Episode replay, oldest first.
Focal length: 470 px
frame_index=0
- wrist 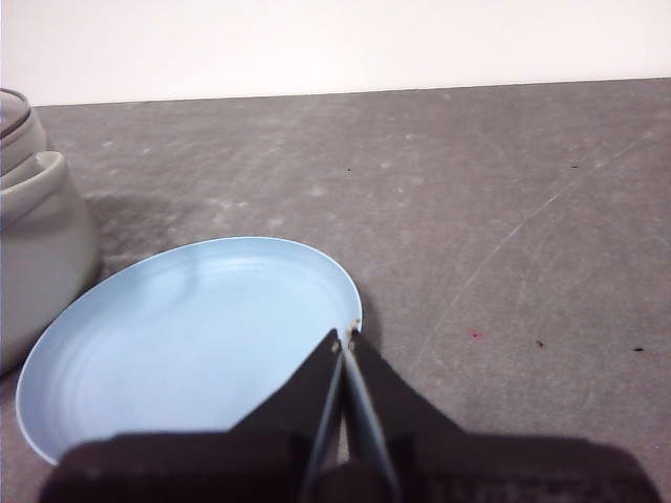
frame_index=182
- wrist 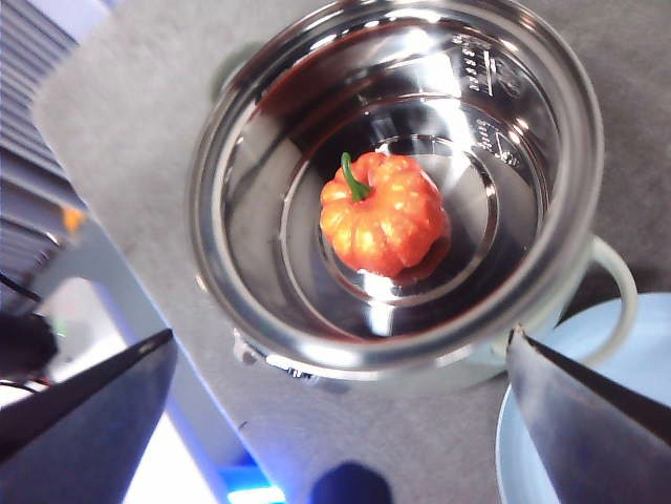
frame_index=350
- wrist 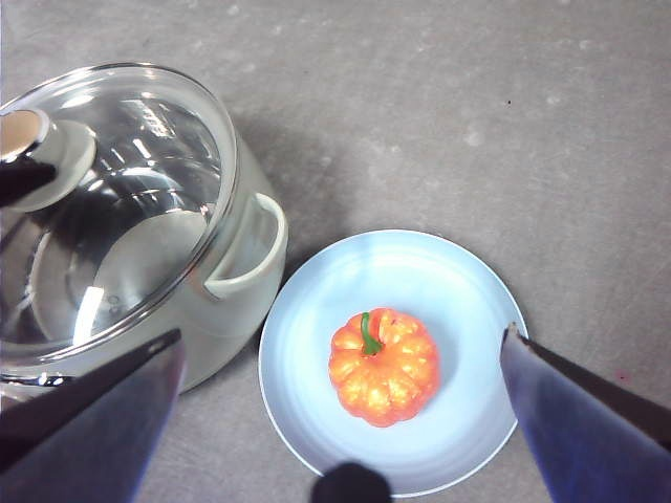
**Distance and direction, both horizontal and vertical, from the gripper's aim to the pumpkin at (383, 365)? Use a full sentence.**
To line the gripper up with the pumpkin at (383, 365), it should move 27 mm right and 113 mm down.

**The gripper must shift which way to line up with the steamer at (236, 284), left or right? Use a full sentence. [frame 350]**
The lateral correction needed for the steamer at (236, 284) is to the left.

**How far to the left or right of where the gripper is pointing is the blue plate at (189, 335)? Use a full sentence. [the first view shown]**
The left/right gap between the gripper fingers and the blue plate at (189, 335) measures 102 mm left.

